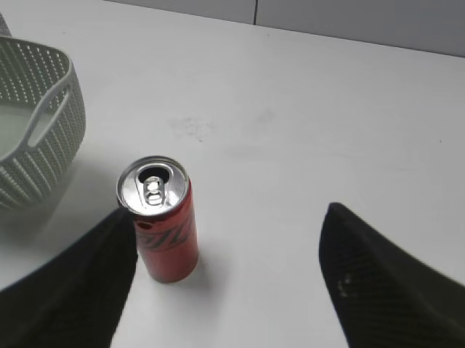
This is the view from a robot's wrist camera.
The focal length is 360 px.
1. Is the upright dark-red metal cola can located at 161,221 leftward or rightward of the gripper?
Should be left.
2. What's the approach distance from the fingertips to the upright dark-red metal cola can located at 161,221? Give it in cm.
11 centimeters more.
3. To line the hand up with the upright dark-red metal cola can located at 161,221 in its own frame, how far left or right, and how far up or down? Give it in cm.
It's 5 centimeters to the left and 7 centimeters down in the gripper's frame.
